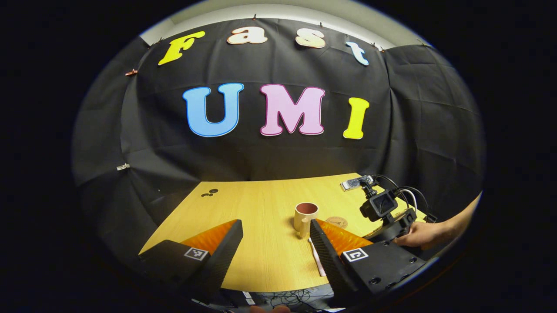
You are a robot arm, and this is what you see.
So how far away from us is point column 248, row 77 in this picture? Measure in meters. Approximately 0.577 meters.
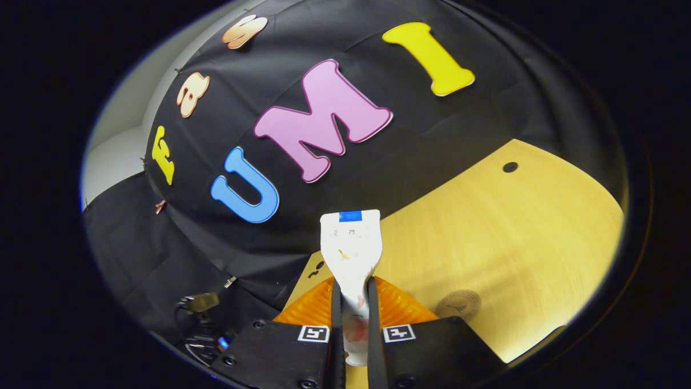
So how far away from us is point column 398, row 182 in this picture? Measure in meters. Approximately 0.601 meters.
